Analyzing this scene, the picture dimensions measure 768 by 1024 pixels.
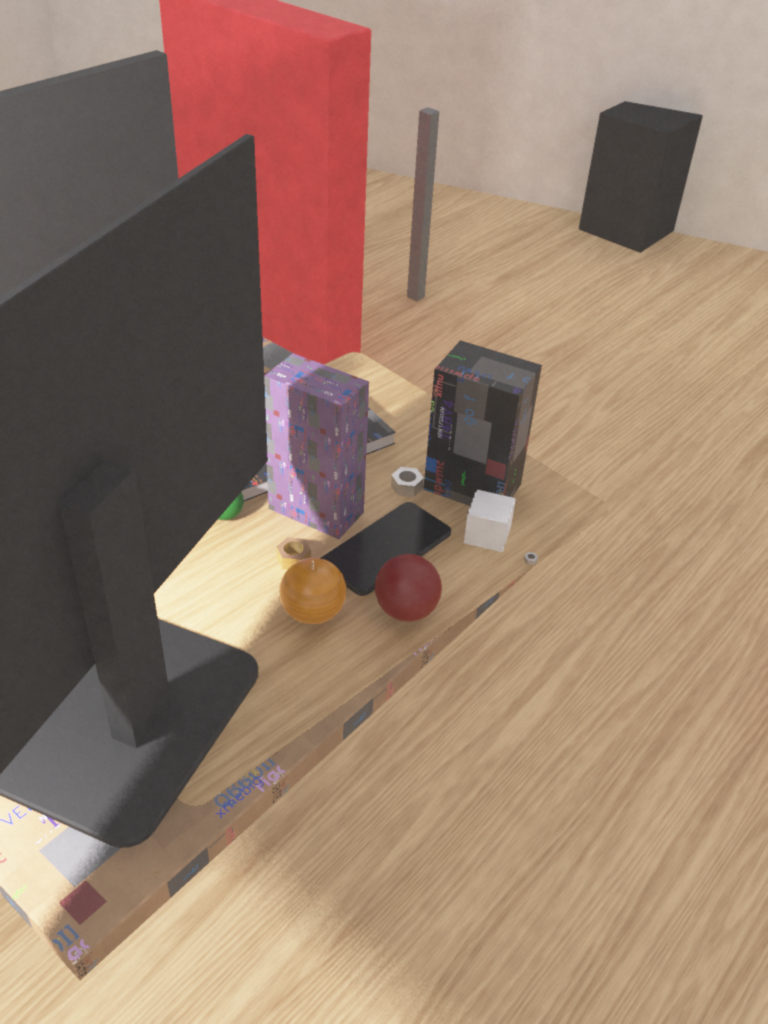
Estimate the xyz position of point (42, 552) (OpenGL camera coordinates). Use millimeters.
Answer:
(-237, -28, -689)

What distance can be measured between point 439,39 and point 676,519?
2.196 meters

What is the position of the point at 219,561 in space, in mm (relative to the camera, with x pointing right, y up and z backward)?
(-174, -52, -1050)

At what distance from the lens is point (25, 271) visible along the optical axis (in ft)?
4.070

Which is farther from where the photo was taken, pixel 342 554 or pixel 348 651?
pixel 342 554

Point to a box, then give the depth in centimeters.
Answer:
[479,422], 105.7 centimeters

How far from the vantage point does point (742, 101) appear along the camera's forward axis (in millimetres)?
3440

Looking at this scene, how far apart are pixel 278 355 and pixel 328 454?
0.385 m

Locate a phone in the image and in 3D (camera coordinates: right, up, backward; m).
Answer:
[386,544], at (0.003, -0.035, -1.069)

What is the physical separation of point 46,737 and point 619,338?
8.751 ft

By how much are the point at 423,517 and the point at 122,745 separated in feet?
1.356

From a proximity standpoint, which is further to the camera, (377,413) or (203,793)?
(377,413)

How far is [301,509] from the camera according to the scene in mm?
1086

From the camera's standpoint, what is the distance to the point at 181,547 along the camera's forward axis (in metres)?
0.885

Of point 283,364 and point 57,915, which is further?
point 283,364

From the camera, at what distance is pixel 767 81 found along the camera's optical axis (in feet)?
11.066

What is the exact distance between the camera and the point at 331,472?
1027 millimetres

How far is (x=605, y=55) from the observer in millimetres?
3519

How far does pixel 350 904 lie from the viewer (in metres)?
1.728
